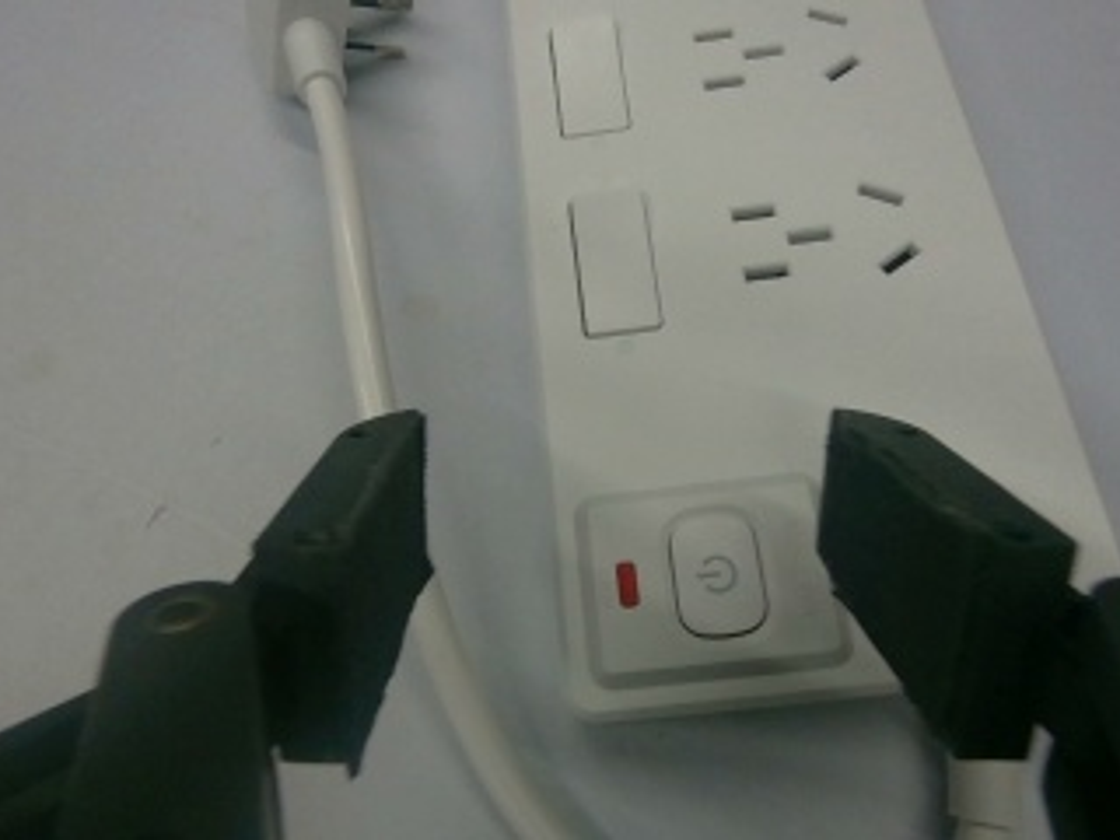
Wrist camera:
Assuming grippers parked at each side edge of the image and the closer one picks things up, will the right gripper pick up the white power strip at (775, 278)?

yes

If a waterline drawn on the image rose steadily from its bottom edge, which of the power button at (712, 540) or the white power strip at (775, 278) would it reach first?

the power button

